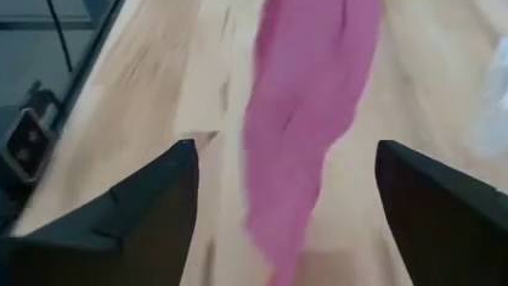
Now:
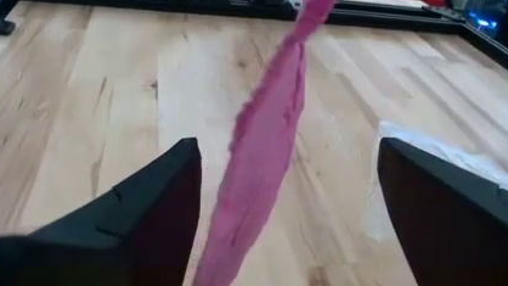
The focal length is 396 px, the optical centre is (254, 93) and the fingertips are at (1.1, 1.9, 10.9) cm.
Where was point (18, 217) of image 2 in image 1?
[170, 126]
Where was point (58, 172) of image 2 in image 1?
[197, 90]
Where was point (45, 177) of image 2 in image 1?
[186, 96]
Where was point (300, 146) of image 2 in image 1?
[409, 68]
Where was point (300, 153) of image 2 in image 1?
[409, 74]
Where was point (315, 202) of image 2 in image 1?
[421, 120]
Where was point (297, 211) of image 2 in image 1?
[398, 129]
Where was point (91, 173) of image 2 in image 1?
[222, 90]
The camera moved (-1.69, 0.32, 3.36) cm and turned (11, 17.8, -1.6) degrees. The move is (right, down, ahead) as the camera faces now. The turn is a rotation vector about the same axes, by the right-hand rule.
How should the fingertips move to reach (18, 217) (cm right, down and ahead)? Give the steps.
In image 1: (170, 126)
Lens distortion: small
With the camera's turn undone = (170, 126) rotated by (-11, -17.8, 1.6) degrees = (18, 210)
Shift in y = 210 − 217 = -7 px, too small to triangulate
Estimated depth ≈ 25.6 cm
Right of the camera ≈ -15.4 cm
Down from the camera ≈ 8.1 cm
From the fingertips = (right, down, depth) − fingertips = (-15.4, 8.1, 25.6) − (1.1, 1.9, 10.9) = (-16.5, 6.2, 14.7) cm
Would closing now pinch that exact spot? no
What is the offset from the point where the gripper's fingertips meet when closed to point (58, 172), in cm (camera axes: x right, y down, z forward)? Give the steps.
In image 1: (197, 90)
Lens distortion: small
With the camera's turn undone = (197, 90) rotated by (-11, -17.8, 1.6) degrees = (57, 167)
Shift in y = 167 − 172 = -5 px, too small to triangulate
Estimated depth ≈ 29.4 cm
Right of the camera ≈ -14.7 cm
Down from the camera ≈ 5.9 cm
From the fingertips = (right, down, depth) − fingertips = (-14.7, 5.9, 29.4) − (1.1, 1.9, 10.9) = (-15.8, 4.0, 18.5) cm
Would closing now pinch that exact spot? no
